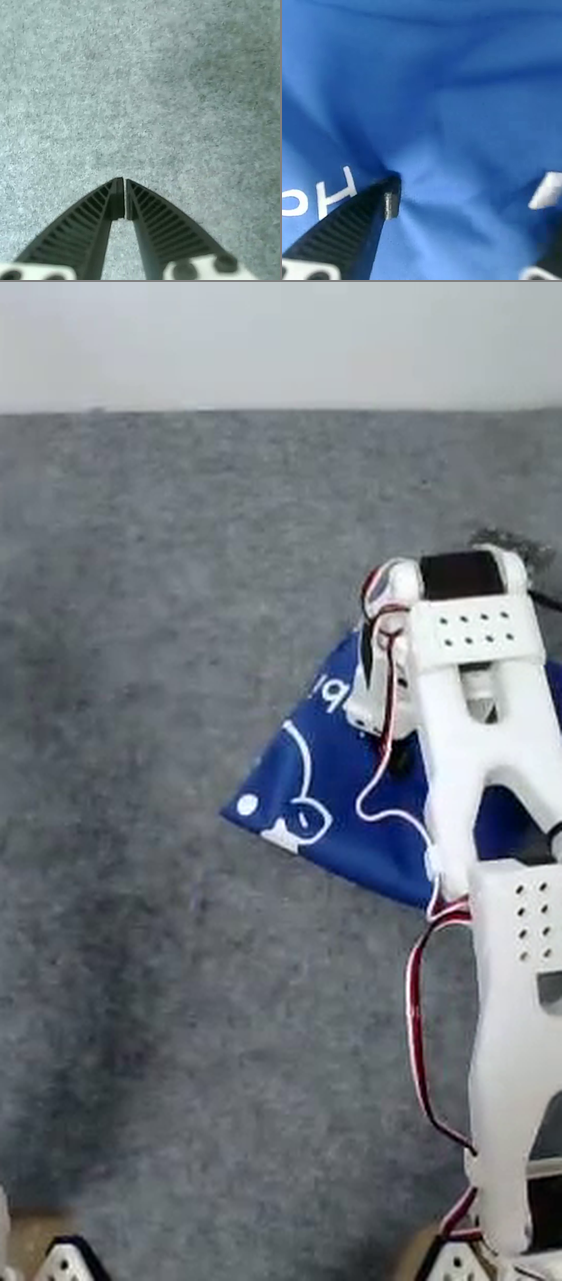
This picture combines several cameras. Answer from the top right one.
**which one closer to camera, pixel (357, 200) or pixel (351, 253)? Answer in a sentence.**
Of pixel (357, 200) and pixel (351, 253), nearest the camera position is pixel (351, 253).

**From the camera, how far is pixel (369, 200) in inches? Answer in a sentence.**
Relative to the camera, pixel (369, 200) sits at a depth of 4 in.

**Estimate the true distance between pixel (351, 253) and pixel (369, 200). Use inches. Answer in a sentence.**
Pixel (351, 253) and pixel (369, 200) are 1 in apart.

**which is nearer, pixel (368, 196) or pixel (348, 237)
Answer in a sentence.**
Of the two, pixel (368, 196) and pixel (348, 237), the one nearest the camera is pixel (348, 237).

